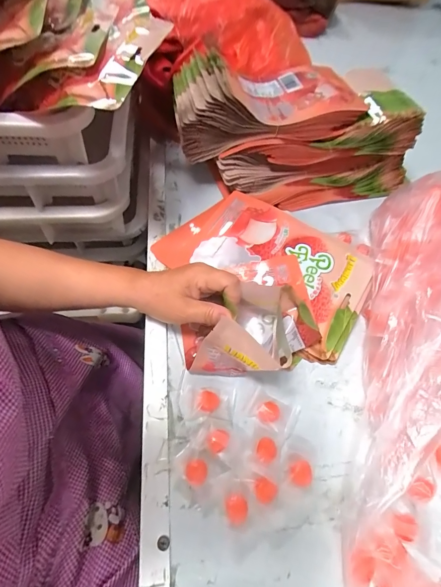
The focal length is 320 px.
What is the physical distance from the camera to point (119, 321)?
1.996 feet

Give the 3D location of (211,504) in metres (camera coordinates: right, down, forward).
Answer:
(-0.008, 0.190, 0.285)

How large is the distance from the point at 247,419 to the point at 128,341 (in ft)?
1.023

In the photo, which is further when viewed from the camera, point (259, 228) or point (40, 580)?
point (259, 228)

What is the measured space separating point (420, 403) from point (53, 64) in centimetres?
45.0

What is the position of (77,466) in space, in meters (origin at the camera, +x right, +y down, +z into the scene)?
(-0.153, 0.185, 0.338)

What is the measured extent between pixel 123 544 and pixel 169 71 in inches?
24.56

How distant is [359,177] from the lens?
503 millimetres

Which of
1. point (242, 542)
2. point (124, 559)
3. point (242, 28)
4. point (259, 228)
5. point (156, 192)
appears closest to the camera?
point (242, 542)

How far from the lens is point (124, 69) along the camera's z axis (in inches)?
11.46

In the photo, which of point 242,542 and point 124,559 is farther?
point 124,559

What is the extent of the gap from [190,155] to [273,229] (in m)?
0.165

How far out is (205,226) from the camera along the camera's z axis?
437 mm

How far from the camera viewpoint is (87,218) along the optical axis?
43.0 cm

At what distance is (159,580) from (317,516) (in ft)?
0.470

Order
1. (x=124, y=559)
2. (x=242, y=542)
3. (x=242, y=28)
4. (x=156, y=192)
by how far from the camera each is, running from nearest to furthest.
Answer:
1. (x=242, y=542)
2. (x=124, y=559)
3. (x=156, y=192)
4. (x=242, y=28)

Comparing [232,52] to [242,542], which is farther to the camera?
[232,52]

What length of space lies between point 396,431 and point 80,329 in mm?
431

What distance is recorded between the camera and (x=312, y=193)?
19.44 inches

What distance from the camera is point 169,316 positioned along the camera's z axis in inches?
13.15

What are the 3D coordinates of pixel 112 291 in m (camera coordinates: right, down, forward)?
(-0.118, -0.002, 0.345)

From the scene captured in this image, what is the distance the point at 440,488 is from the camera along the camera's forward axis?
1.000 feet

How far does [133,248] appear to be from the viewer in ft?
1.862
